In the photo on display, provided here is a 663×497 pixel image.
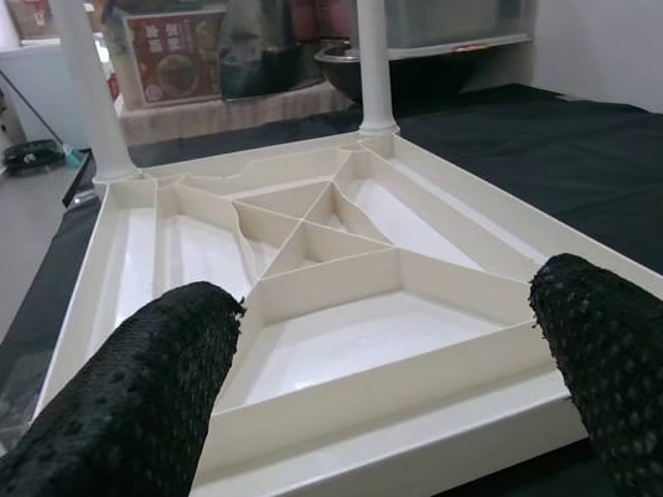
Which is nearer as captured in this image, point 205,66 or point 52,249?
point 52,249

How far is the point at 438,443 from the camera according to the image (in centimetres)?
19.9

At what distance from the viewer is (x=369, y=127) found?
0.64 meters

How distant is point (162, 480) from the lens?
70mm

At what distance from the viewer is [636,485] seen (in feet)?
0.22

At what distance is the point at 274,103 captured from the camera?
1154 millimetres

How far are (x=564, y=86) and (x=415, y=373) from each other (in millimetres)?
838

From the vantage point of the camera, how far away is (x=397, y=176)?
522 millimetres

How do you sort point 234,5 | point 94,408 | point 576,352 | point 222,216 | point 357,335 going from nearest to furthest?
1. point 94,408
2. point 576,352
3. point 357,335
4. point 222,216
5. point 234,5

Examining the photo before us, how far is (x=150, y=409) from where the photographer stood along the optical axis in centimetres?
6.7

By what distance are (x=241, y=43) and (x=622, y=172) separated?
2.804 ft

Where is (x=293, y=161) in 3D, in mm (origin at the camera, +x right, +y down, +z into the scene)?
(-43, -98, 581)

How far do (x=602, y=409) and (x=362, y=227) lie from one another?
0.34 metres

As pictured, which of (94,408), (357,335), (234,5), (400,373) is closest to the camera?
(94,408)

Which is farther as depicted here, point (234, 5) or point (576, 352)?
point (234, 5)

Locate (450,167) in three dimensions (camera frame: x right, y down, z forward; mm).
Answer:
(117, -78, 494)

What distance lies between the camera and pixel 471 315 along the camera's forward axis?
11.87 inches

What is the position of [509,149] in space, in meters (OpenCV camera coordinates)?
(0.229, -0.126, 0.641)

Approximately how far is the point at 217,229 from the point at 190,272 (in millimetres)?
81

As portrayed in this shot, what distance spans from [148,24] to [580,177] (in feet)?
3.02

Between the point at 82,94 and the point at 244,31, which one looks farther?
the point at 244,31

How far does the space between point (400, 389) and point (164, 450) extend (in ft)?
0.48

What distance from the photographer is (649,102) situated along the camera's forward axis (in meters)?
0.73
